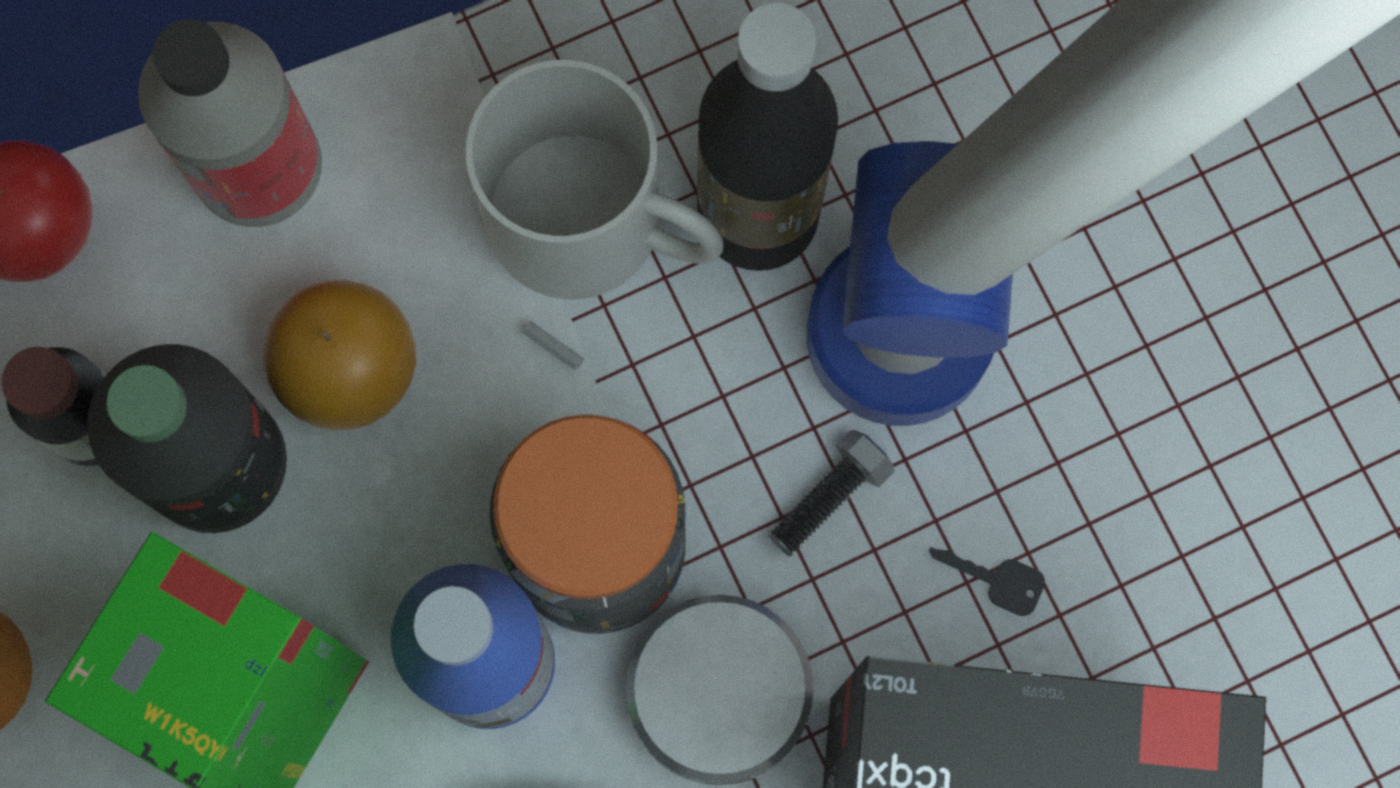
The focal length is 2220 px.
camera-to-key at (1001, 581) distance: 1043 millimeters
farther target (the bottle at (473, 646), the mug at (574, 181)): the mug
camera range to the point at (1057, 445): 1060 millimeters
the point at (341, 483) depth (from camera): 1053 millimeters
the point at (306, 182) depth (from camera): 1064 millimeters
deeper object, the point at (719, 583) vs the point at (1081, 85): the point at (719, 583)
